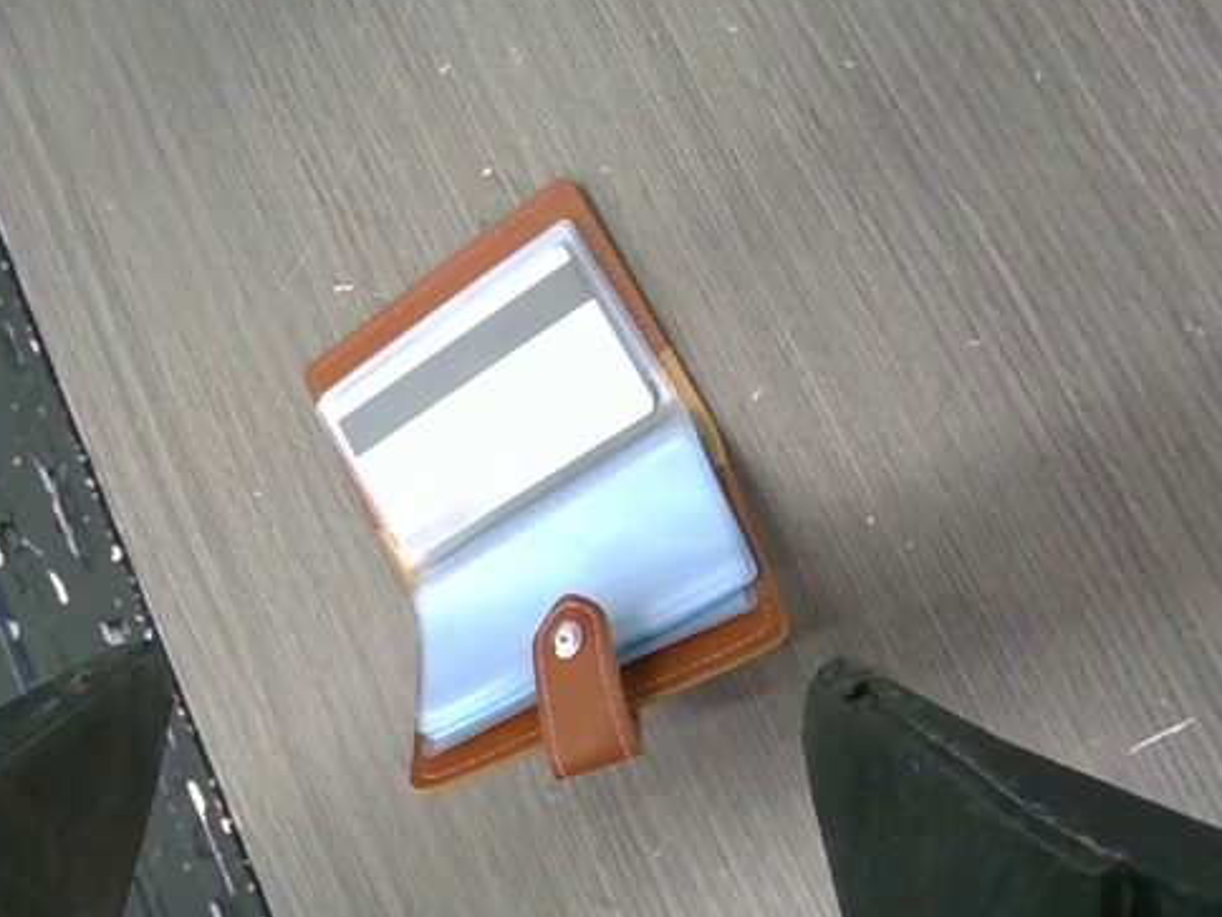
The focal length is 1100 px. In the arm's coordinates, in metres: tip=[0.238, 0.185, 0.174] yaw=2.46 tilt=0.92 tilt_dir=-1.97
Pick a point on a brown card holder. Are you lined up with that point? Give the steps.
Brown card holder: at (592, 690)
Where the gripper would land if it went straight down: (661, 618)
Gap right in the picture ≈ -0.012 m
Gap up in the picture ≈ -0.015 m
Picture right, in the arm's axes = (cos(yaw), sin(yaw)) = (cos(2.46), sin(2.46)) = (-0.777, 0.630)
Picture up, in the arm's axes = (-sin(yaw), cos(yaw)) = (-0.630, -0.777)
Move = gap right × picture right + gap up × picture up = -0.012 × (-0.777, 0.630) + (-0.015) × (-0.630, -0.777) = (0.019, 0.004) m
New position = tip + move = (0.238, 0.185) + (0.019, 0.004) = (0.257, 0.189) m
Length of the move = √(0.019² + 0.004²) = 0.019 m
Lined up (within 0.02 m)? 0.019 < 0.02, so yes
